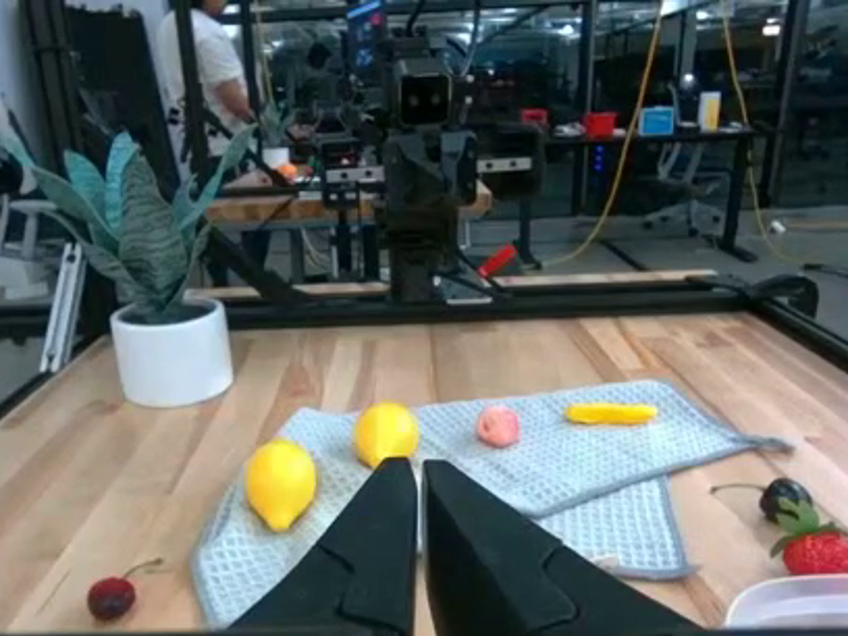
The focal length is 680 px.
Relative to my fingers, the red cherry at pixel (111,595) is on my left.
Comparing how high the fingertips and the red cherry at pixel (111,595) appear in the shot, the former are higher.
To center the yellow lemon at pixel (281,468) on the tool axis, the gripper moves 2.5 in to the left and 5.5 in down.
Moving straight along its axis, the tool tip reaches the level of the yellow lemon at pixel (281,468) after 10.4 in.
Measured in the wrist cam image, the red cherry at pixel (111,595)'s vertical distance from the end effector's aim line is 6.8 in down.
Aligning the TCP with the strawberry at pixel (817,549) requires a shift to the right.
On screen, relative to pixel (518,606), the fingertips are higher.
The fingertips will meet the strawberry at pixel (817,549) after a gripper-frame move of 8.4 in to the right, 5.7 in down and 7.4 in forward.
